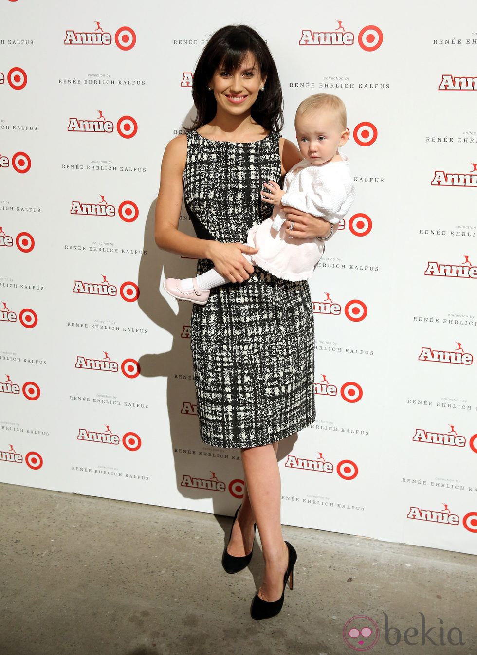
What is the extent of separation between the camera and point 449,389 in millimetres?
2244

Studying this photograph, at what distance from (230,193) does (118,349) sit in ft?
3.30

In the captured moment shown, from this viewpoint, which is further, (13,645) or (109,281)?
(109,281)

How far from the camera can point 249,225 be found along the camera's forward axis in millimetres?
1907

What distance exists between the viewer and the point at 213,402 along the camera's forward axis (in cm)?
196

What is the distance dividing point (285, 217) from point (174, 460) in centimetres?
138

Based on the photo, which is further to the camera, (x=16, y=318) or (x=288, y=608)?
(x=16, y=318)

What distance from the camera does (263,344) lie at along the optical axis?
191 cm

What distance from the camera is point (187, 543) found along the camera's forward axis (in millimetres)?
2436

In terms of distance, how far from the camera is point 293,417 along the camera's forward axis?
2035 millimetres

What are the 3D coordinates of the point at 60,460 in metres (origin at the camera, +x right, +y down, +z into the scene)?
(-0.88, 0.66, 2.78)

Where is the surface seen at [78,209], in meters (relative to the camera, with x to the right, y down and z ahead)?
(-0.69, -0.51, 2.41)

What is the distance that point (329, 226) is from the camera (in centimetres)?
175

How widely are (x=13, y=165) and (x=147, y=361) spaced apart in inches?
40.6

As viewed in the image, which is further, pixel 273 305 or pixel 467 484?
pixel 467 484

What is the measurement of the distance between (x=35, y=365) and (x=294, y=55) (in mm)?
1778

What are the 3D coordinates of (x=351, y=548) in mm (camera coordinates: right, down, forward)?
(486, 951, 2414)

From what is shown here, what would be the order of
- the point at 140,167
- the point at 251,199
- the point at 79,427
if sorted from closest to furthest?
the point at 251,199
the point at 140,167
the point at 79,427

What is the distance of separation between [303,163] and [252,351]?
636 millimetres

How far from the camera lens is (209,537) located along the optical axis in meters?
2.47

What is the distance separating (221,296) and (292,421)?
0.53m

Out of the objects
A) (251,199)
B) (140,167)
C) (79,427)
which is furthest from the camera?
(79,427)

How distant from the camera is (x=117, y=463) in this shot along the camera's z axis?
106 inches
